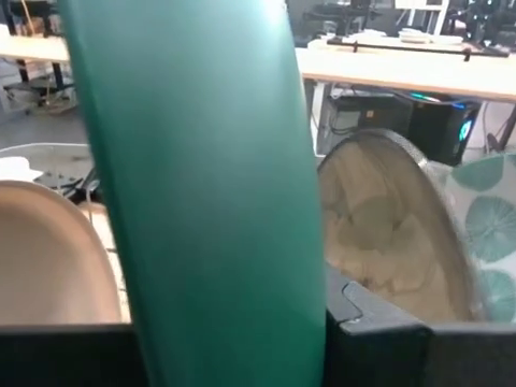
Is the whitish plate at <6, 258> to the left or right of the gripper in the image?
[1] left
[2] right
[1] left
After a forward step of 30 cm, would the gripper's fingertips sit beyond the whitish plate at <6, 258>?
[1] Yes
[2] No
[1] Yes
